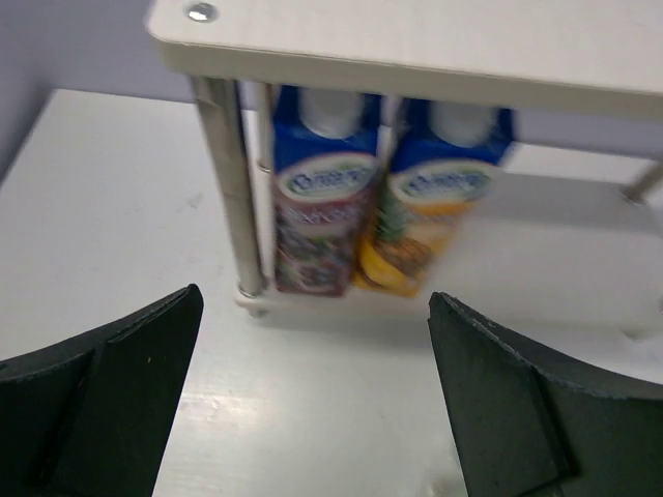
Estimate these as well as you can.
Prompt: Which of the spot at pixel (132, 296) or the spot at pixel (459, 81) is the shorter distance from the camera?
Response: The spot at pixel (459, 81)

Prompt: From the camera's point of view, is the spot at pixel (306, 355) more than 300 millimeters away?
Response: Yes

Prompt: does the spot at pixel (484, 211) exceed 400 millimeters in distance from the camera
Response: Yes

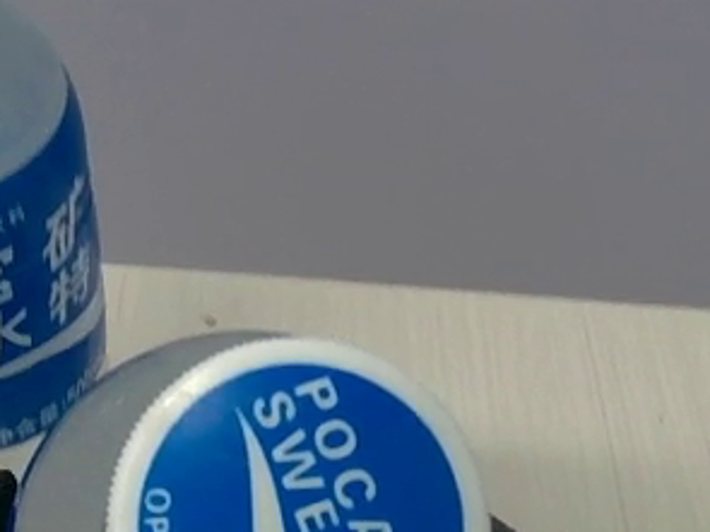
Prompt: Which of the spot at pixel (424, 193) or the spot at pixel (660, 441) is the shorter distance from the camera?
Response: The spot at pixel (660, 441)

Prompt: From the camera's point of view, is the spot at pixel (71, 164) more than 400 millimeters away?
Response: No

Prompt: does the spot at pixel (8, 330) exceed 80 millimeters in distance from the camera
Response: Yes

